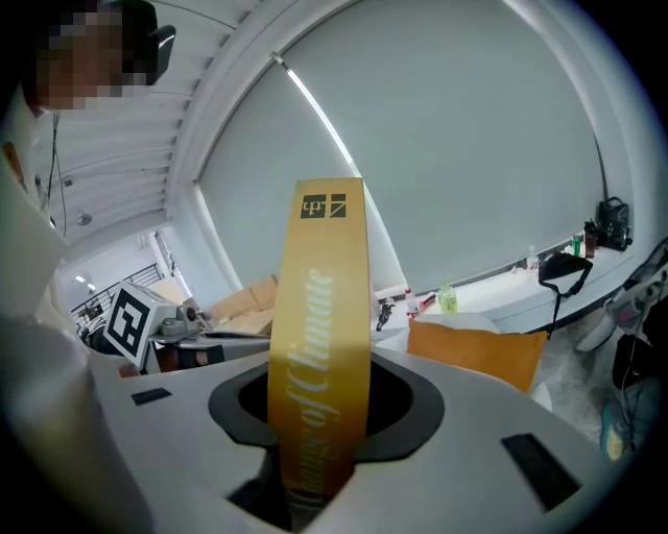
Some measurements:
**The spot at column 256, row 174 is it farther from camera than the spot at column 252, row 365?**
Yep.

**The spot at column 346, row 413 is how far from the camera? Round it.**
0.06 m.

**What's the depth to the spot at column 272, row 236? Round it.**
1.29 m.

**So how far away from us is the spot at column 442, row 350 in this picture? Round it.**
0.48 m.

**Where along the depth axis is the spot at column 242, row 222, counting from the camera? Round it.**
1.37 m.

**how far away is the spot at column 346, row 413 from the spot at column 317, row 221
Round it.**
0.10 m.

